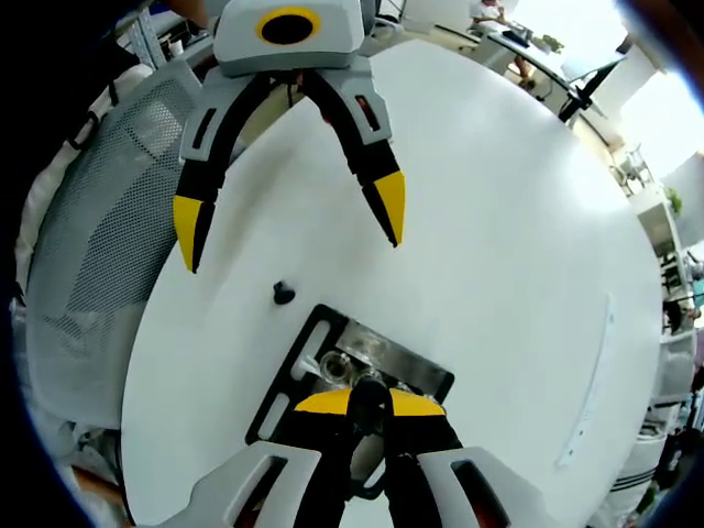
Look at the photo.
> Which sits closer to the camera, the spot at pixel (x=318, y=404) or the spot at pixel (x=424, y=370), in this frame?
The spot at pixel (x=318, y=404)
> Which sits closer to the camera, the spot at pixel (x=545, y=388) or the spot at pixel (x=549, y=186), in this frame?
The spot at pixel (x=545, y=388)
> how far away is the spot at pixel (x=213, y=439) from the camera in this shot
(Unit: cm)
15.8 cm
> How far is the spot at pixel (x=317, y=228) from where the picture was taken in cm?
21.0 cm
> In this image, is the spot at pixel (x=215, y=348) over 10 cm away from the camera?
Yes
